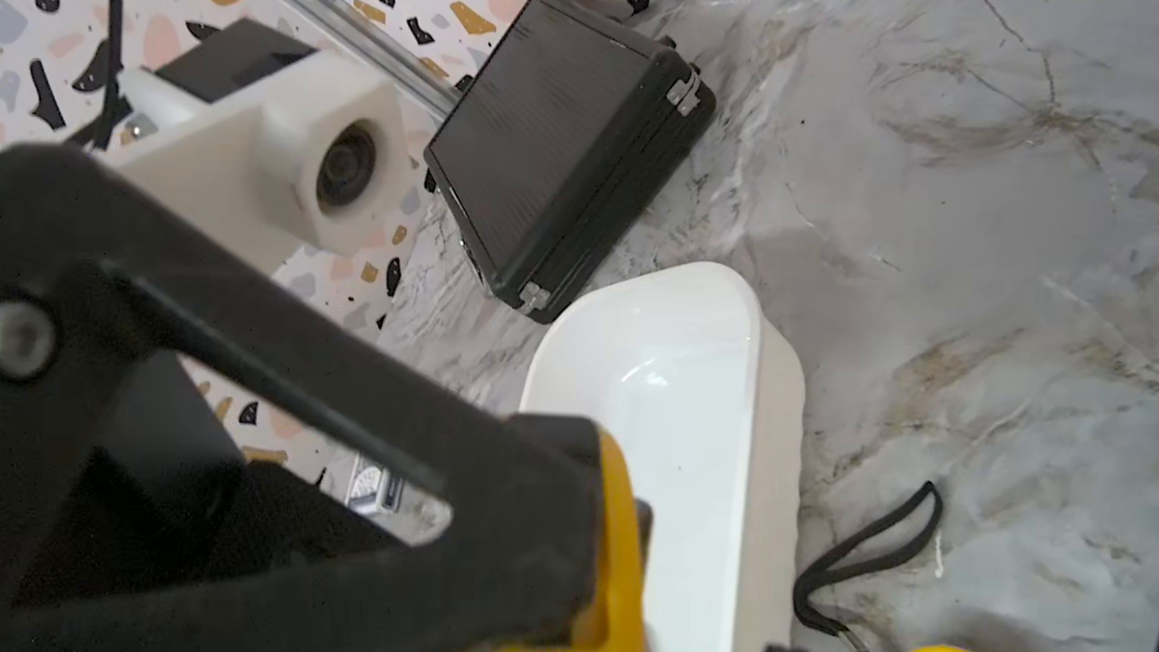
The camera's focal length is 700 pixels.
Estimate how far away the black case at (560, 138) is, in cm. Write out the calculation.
True size ≈ 20.0 cm
Edge pixels: (471, 260), (639, 33)
Size in the image = √((639 - 471)² + (260 - 33)²) = 282 px
Depth = focal length · true size / size in the image = 700 · 20.0 / 282 = 49.6 cm
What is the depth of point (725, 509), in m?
0.360
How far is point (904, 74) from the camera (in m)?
0.396
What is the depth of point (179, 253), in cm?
7.5
